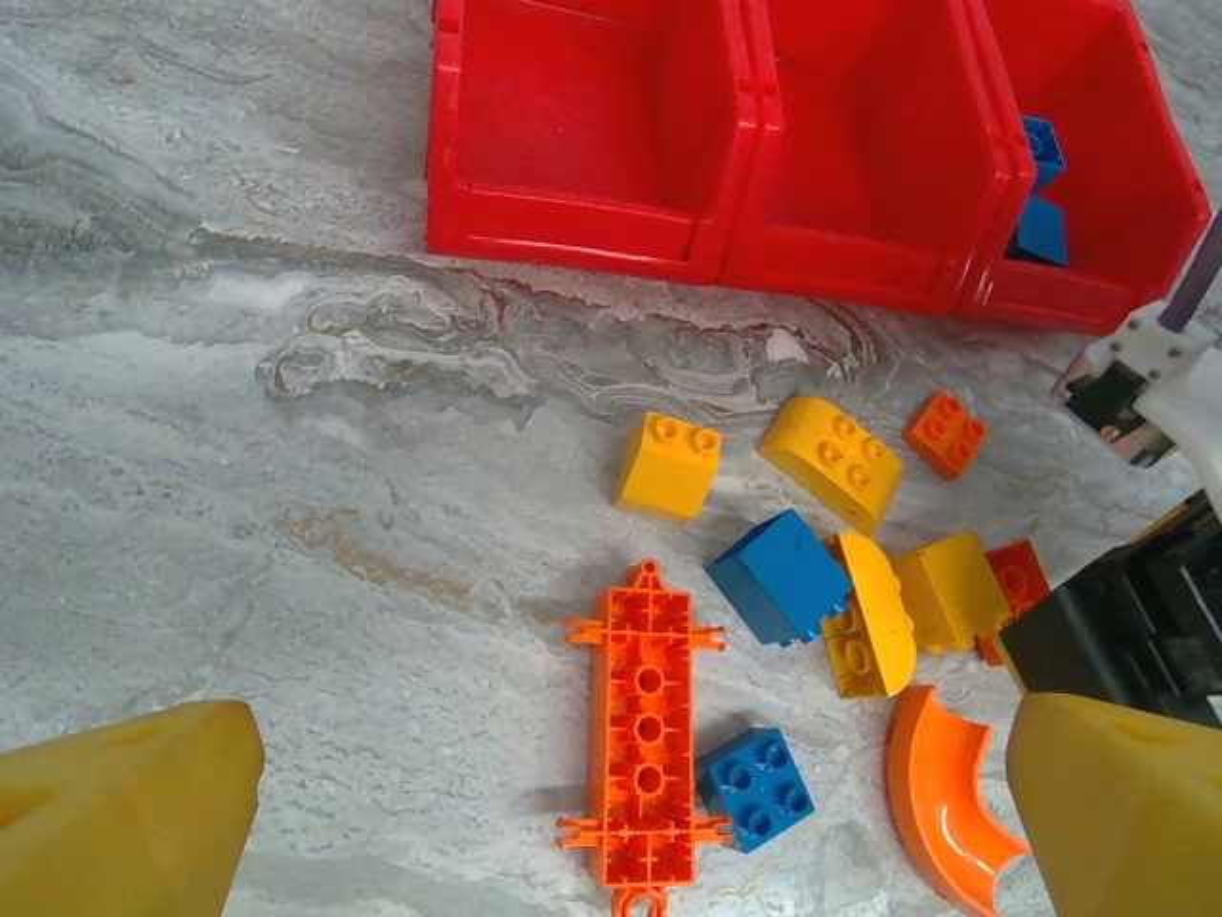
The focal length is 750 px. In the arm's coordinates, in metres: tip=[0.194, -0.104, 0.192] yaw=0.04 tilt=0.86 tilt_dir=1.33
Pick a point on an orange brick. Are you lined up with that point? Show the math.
Orange brick: at (944, 434)
Where the gripper would land if lowered straight down: (467, 746)
Gap right in the picture ≈ 0.208 m
Gap up in the picture ≈ 0.136 m
Picture right, in the arm's axes = (cos(yaw), sin(yaw)) = (cos(0.04), sin(0.04)) = (0.999, 0.040)
Picture up, in the arm's axes = (-sin(yaw), cos(yaw)) = (-0.040, 0.999)
Move = gap right × picture right + gap up × picture up = 0.208 × (0.999, 0.040) + 0.136 × (-0.040, 0.999) = (0.202, 0.144) m
Goal = tip + move = (0.194, -0.104) + (0.202, 0.144) = (0.396, 0.040) m
Length of the move = √(0.202² + 0.144²) = 0.248 m
Lined up (within 0.02 m)? 0.248 ≥ 0.02, so no
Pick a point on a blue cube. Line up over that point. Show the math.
Blue cube: at (1045, 132)
Where the gripper would land if lowered straight down: (467, 746)
Gap right in the picture ≈ 0.276 m
Gap up in the picture ≈ 0.306 m
Picture right, in the arm's axes = (cos(yaw), sin(yaw)) = (cos(0.04), sin(0.04)) = (0.999, 0.040)
Picture up, in the arm's axes = (-sin(yaw), cos(yaw)) = (-0.040, 0.999)
Move = gap right × picture right + gap up × picture up = 0.276 × (0.999, 0.040) + 0.306 × (-0.040, 0.999) = (0.263, 0.317) m
Goal = tip + move = (0.194, -0.104) + (0.263, 0.317) = (0.457, 0.213) m
Length of the move = √(0.263² + 0.317²) = 0.412 m
Already lined up (within 0.02 m)? 0.412 ≥ 0.02, so no
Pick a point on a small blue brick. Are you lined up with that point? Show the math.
Small blue brick: at (778, 577)
Where the gripper would land if lowered straight down: (467, 746)
Gap right in the picture ≈ 0.105 m
Gap up in the picture ≈ 0.059 m
Picture right, in the arm's axes = (cos(yaw), sin(yaw)) = (cos(0.04), sin(0.04)) = (0.999, 0.040)
Picture up, in the arm's axes = (-sin(yaw), cos(yaw)) = (-0.040, 0.999)
Move = gap right × picture right + gap up × picture up = 0.105 × (0.999, 0.040) + 0.059 × (-0.040, 0.999) = (0.103, 0.063) m
Goal = tip + move = (0.194, -0.104) + (0.103, 0.063) = (0.297, -0.041) m
Length of the move = √(0.103² + 0.063²) = 0.121 m
Lined up (within 0.02 m)? 0.121 ≥ 0.02, so no
